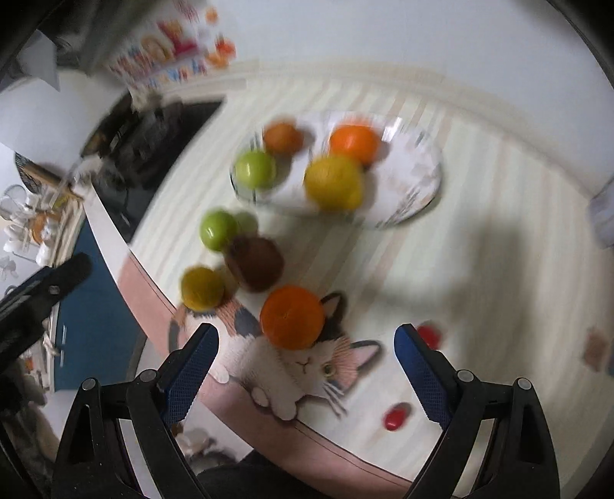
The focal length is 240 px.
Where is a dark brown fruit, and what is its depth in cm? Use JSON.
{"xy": [254, 263], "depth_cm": 22.2}
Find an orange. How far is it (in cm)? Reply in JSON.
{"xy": [292, 318], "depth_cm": 20.3}
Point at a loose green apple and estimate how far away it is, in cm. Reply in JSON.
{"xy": [218, 229], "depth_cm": 25.8}
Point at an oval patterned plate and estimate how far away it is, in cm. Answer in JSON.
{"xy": [418, 184], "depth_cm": 22.9}
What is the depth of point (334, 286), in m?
0.246
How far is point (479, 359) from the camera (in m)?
0.176
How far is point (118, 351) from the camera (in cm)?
109.0
